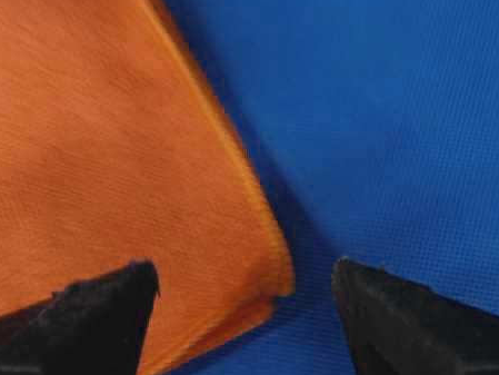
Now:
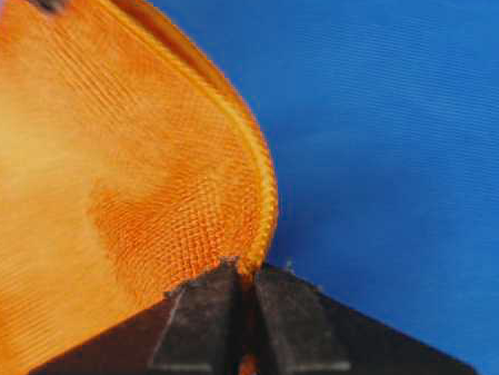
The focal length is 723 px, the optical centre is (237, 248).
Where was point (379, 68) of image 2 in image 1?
out of view
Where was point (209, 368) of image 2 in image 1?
on the gripper
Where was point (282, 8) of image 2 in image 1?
out of view
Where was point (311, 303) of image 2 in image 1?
on the gripper
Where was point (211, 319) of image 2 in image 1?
on the gripper
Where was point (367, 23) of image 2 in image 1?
out of view
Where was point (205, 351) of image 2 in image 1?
on the gripper
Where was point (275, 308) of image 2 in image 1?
on the gripper
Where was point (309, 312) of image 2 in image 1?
on the gripper
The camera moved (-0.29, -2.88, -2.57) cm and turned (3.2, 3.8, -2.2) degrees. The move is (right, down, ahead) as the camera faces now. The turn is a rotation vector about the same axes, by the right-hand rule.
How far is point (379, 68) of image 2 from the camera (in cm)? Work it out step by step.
Match in image 1: out of view, so can't triangulate
Estimated depth: about 27.3 cm
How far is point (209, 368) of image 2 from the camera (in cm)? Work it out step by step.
Match in image 1: it moves with the camera, so can't triangulate
Estimated depth: about 8.9 cm
